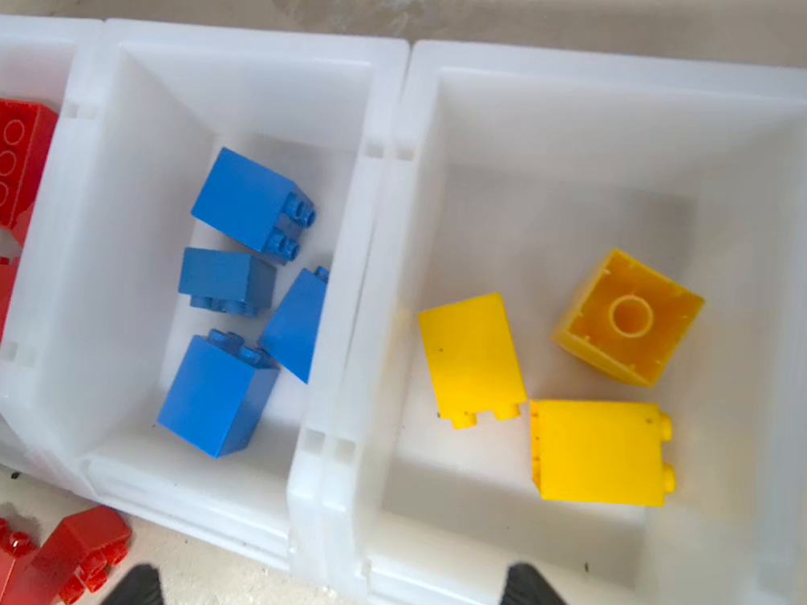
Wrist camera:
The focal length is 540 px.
(1) Could a parallel gripper set to 5.3 cm close around the small blue brick @ x=253, y=203? Write 1 for yes and 0 for no.
Solution: 1
(2) Kindly provide the distance between the yellow brick @ x=622, y=330 and the small blue brick @ x=253, y=203.
Solution: About 14.9 cm.
(3) Next: overall length of the small blue brick @ x=253, y=203.
Solution: About 4.7 cm.
(4) Tell me how wide the yellow lego @ x=466, y=333 is.
Solution: About 3.1 cm.
(5) How far does the small blue brick @ x=253, y=203 lie from the point of view of this shot?
Solution: About 23.3 cm.
